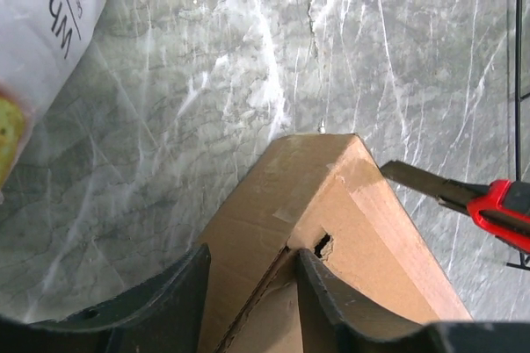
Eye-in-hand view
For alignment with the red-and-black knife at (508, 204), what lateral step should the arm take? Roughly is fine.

right 10 centimetres

